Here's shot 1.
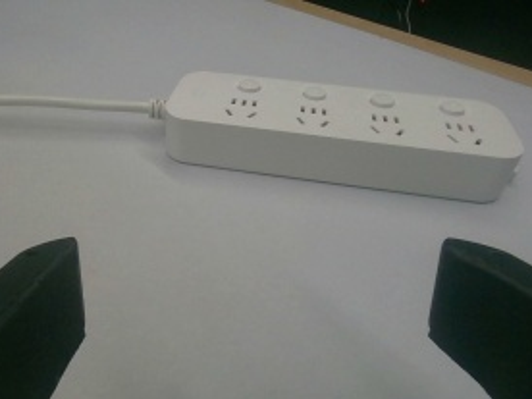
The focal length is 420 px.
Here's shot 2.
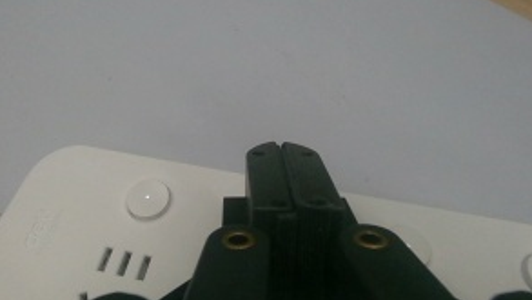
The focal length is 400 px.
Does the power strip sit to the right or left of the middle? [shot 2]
left
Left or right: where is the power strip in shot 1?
right
